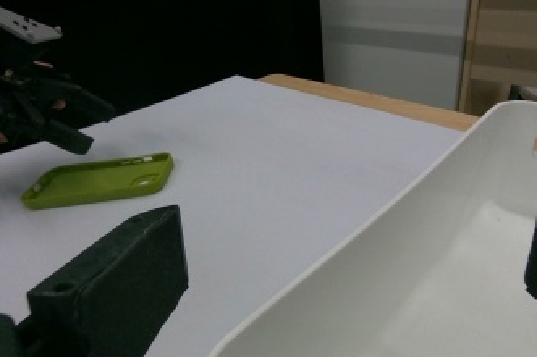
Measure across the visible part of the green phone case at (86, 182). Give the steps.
Physical size ≈ 15.7 cm
Opposite edges: (27, 190), (168, 172)
Size in pixels = √((168 - 27)² + (190 - 172)²) = 142 px
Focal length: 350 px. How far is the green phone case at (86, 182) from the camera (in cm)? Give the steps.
Depth = focal length × physical size / size in pixels = 350 × 15.7 / 142 = 38.7 cm
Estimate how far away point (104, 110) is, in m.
0.447
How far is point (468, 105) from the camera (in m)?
1.536
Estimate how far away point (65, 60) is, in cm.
91.5
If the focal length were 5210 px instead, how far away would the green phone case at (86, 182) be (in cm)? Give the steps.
Depth = focal length × physical size / size in pixels = 5210 × 15.7 / 142 = 576.0 cm
